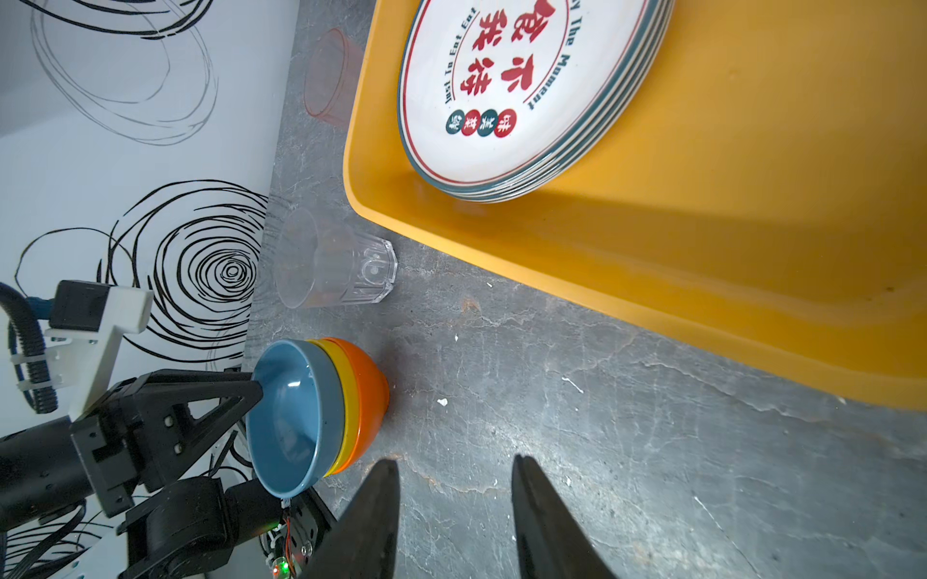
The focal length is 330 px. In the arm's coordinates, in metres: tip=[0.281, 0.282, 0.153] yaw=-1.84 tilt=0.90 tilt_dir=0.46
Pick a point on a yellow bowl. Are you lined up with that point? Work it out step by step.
Yellow bowl: pixel (339, 358)
Going straight down, the gripper lands at: (596, 402)
Offset right in the picture ≈ -0.188 m
Offset up in the picture ≈ 0.023 m
Picture right, in the arm's axes = (cos(yaw), sin(yaw)) = (cos(-1.84), sin(-1.84)) = (-0.266, -0.964)
Picture up, in the arm's axes = (-sin(yaw), cos(yaw)) = (0.964, -0.266)
Move = offset right · picture right + offset up · picture up = -0.188 · (-0.266, -0.964) + 0.023 · (0.964, -0.266) = (0.072, 0.175) m
Goal = tip + move = (0.281, 0.282) + (0.072, 0.175) = (0.353, 0.457) m
Length of the move = √(0.072² + 0.175²) = 0.189 m
Lined up (within 0.02 m)? 0.189 ≥ 0.02, so no
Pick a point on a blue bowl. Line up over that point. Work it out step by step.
Blue bowl: pixel (294, 423)
Going straight down, the gripper lands at: (596, 402)
Offset right in the picture ≈ -0.253 m
Offset up in the picture ≈ -0.035 m
Picture right, in the arm's axes = (cos(yaw), sin(yaw)) = (cos(-1.84), sin(-1.84)) = (-0.266, -0.964)
Picture up, in the arm's axes = (-sin(yaw), cos(yaw)) = (0.964, -0.266)
Move = offset right · picture right + offset up · picture up = -0.253 · (-0.266, -0.964) + (-0.035) · (0.964, -0.266) = (0.034, 0.253) m
Goal = tip + move = (0.281, 0.282) + (0.034, 0.253) = (0.315, 0.535) m
Length of the move = √(0.034² + 0.253²) = 0.255 m
Already lined up (within 0.02 m)? 0.255 ≥ 0.02, so no
